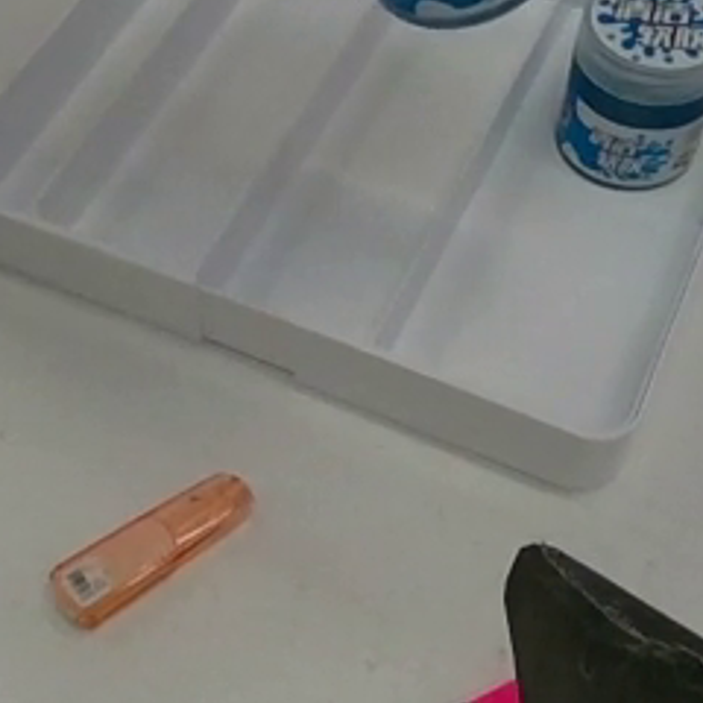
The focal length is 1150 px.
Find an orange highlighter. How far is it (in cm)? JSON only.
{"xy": [121, 566], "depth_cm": 43.4}
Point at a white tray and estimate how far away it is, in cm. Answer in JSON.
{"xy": [297, 180], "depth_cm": 53.4}
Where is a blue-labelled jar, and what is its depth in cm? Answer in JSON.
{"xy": [657, 39], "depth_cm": 47.0}
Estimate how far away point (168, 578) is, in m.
0.444
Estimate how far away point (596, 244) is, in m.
0.507
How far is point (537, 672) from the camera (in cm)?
13.6
